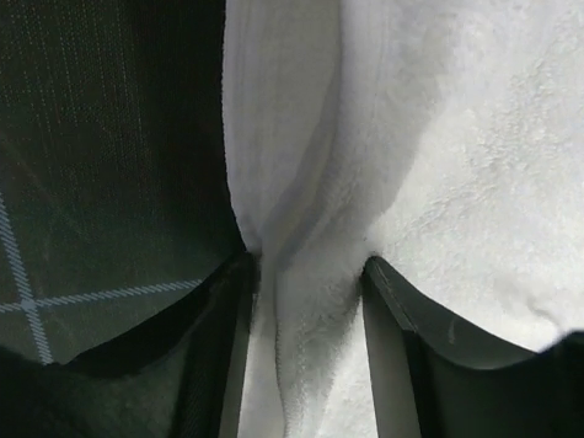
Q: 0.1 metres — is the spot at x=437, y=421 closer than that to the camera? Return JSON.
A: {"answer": true}
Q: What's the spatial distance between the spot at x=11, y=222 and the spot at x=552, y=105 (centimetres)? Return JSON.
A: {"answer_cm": 14.7}
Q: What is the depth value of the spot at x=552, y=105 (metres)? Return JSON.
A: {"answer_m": 0.130}
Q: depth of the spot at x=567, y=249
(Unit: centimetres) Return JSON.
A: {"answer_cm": 16.1}
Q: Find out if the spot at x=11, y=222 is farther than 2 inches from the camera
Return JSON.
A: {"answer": true}
